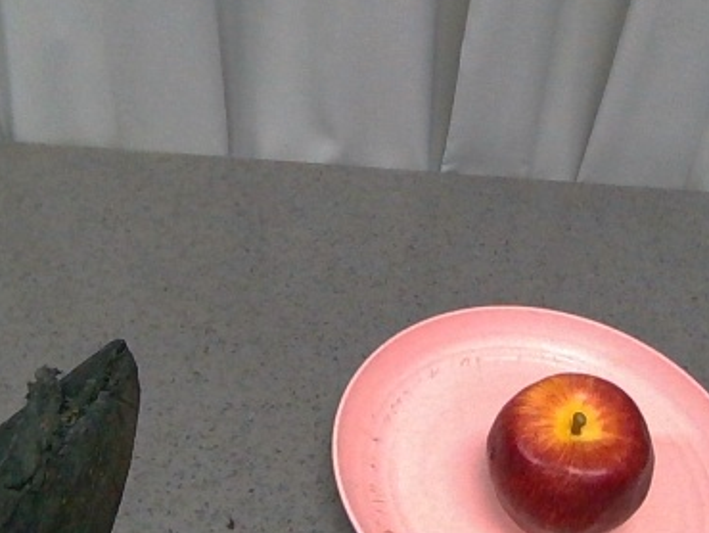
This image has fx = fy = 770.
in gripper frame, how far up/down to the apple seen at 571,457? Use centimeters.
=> down by 20.3 centimeters
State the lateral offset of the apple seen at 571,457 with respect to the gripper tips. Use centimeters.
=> right by 8.0 centimeters
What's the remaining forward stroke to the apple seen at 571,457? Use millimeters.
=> 173 millimeters
